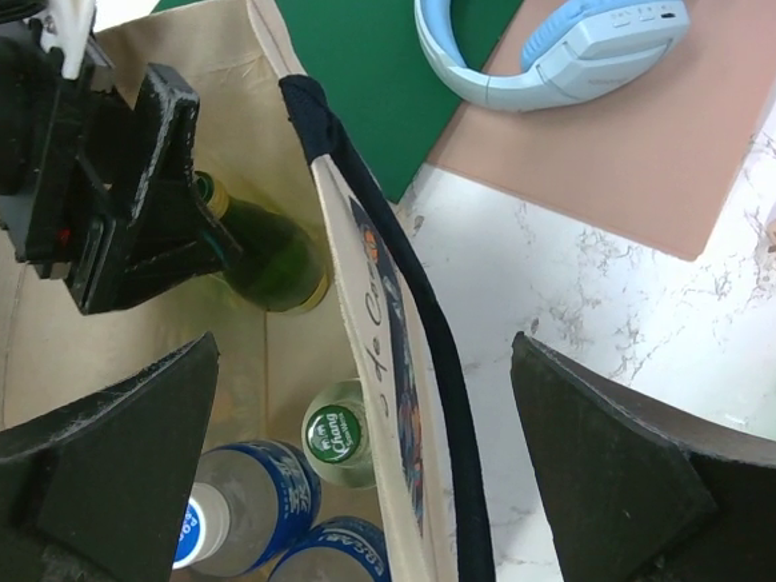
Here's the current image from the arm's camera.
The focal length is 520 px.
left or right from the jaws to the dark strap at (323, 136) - Left
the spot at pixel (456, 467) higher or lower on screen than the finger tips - Lower
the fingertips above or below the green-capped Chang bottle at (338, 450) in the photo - Above
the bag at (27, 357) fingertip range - 17.2 cm
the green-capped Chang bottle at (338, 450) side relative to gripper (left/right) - Left
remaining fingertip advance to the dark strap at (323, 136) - 6.7 cm
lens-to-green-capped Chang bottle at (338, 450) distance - 24.5 cm
